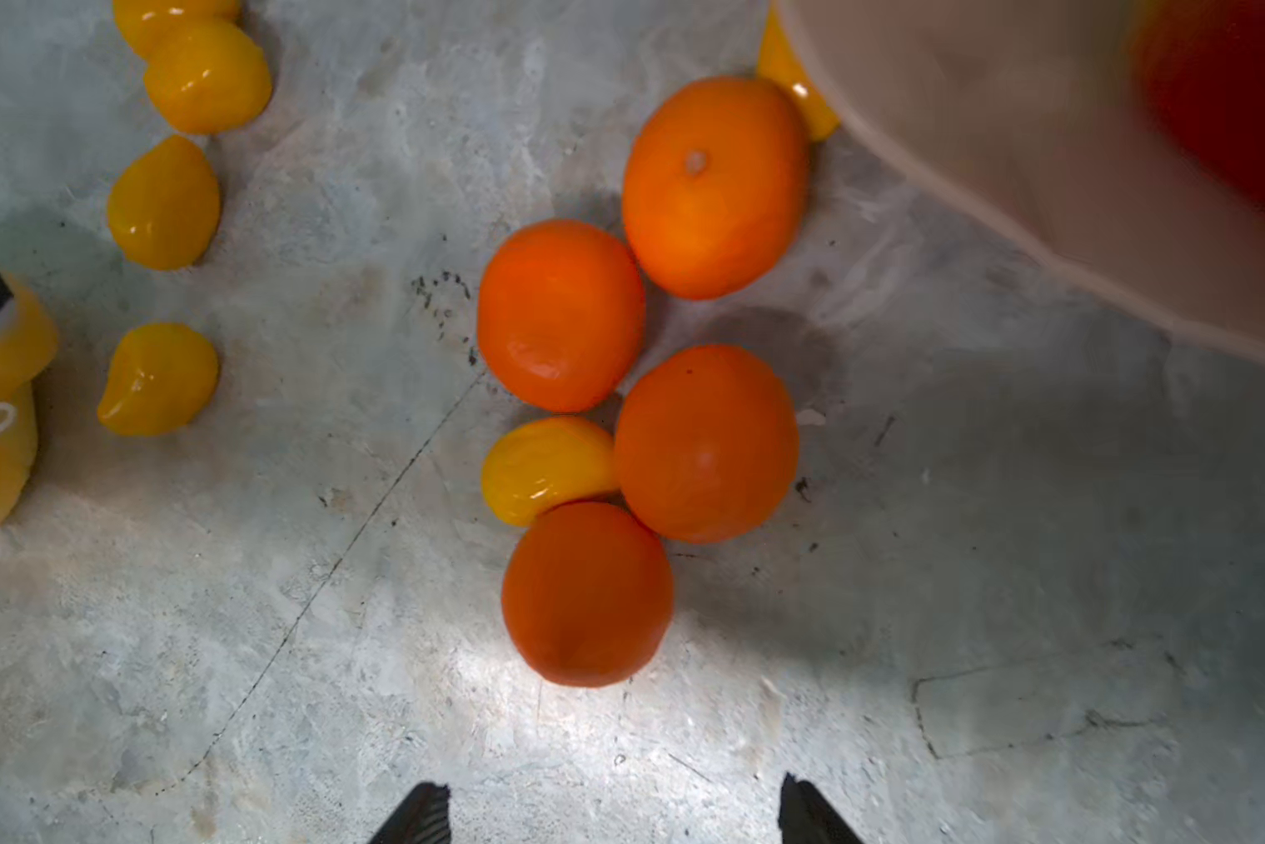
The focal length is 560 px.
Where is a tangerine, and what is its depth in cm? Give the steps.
Location: (589, 581)
Endpoints: (502, 594), (673, 594)
Size in pixels = 673 − 502 = 171 px
Actual size ≈ 4.0 cm
Depth = focal length × actual size ÷ size in pixels = 560 × 4.0 ÷ 171 = 13.1 cm
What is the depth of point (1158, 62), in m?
0.098
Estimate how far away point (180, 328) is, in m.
0.176
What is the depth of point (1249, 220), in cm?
9.7
